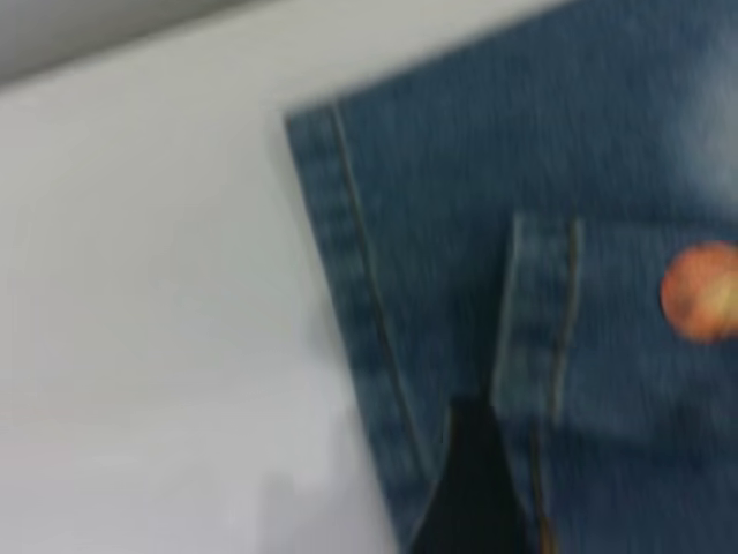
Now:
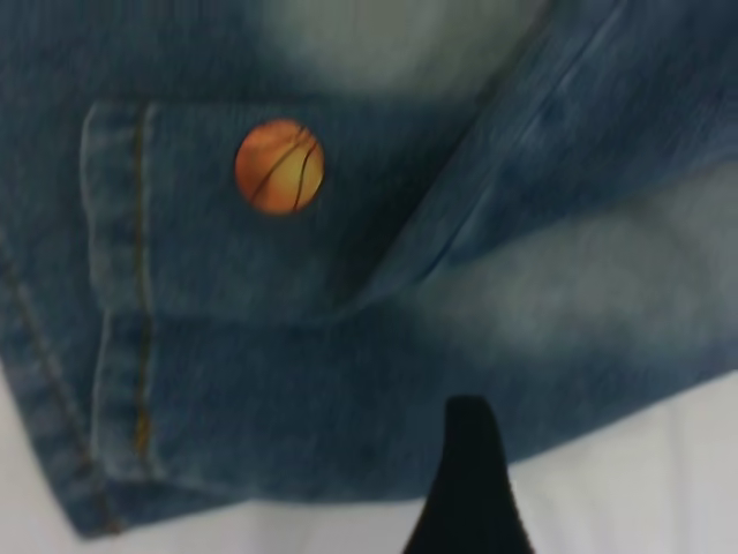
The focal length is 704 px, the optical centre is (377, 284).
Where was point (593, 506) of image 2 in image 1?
out of view
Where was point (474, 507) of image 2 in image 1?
on the gripper
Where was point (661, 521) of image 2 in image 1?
out of view
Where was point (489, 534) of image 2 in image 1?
on the gripper
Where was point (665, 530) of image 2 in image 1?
out of view
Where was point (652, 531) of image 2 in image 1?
out of view
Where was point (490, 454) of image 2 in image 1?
on the gripper
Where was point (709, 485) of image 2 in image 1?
out of view
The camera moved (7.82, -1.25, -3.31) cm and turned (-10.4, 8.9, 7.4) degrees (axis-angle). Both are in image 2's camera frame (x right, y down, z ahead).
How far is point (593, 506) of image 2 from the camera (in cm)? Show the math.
Match in image 1: out of view, so can't triangulate
Estimated depth ≈ 19.9 cm
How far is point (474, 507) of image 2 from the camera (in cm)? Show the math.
Match in image 1: it moves with the camera, so can't triangulate
Estimated depth ≈ 9.0 cm
